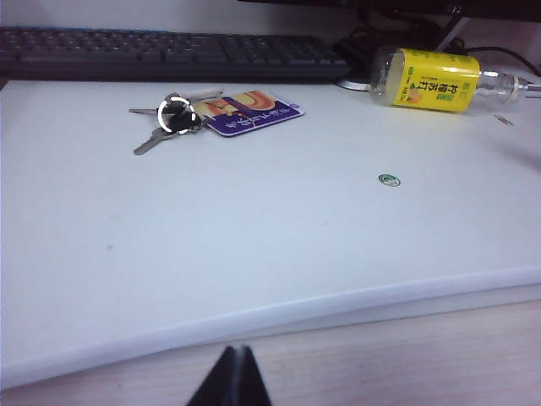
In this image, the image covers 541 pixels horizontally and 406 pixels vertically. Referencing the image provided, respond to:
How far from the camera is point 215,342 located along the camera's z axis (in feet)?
0.749

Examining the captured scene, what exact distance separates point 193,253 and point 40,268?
0.081 metres

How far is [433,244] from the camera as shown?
26.1cm

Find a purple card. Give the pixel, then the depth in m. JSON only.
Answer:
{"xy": [245, 112], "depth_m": 0.378}

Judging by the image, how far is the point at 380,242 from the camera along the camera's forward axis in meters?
0.256

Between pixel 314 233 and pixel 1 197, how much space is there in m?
0.203

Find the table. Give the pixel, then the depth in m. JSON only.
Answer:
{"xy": [254, 237], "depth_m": 0.246}

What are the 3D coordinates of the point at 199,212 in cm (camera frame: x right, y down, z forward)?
(-5.3, 0.6, 25.9)

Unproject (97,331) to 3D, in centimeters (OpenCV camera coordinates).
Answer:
(-8.5, 6.0, 18.2)

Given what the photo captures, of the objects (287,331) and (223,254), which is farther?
(287,331)

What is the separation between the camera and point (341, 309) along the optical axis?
221 mm

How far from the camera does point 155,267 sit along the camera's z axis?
0.709 ft

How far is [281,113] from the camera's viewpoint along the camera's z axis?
38.9cm

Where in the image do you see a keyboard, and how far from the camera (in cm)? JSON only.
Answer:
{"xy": [169, 51], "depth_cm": 43.3}

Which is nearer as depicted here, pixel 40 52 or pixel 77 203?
pixel 77 203

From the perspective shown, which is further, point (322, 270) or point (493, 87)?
point (493, 87)

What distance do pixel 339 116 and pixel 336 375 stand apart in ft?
0.865

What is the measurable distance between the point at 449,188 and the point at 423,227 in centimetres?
6.8

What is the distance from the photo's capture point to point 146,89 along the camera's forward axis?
405 millimetres

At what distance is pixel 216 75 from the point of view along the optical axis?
1.434ft
